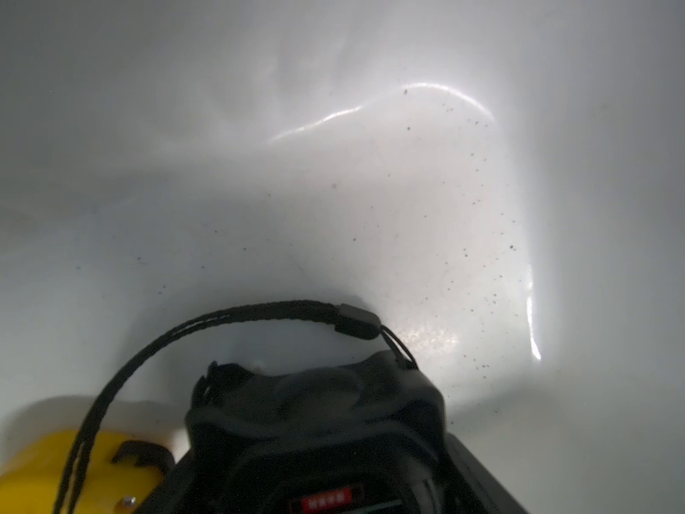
What's the depth to the point at (90, 131) (centimetres)? A rough figure will do.
8 centimeters
The point at (601, 329) — depth (centimetres)? A rough figure will do.
10 centimeters
Given 4 centimeters, is the point at (206, 204) nearer the camera than that? Return a boolean.
false
Distance of the point at (508, 114) from the lens (centimetres)? A rough figure will do.
10 centimeters
need distance the point at (398, 203) to the point at (345, 91)
[centimetres] A rough figure will do.
4 centimeters
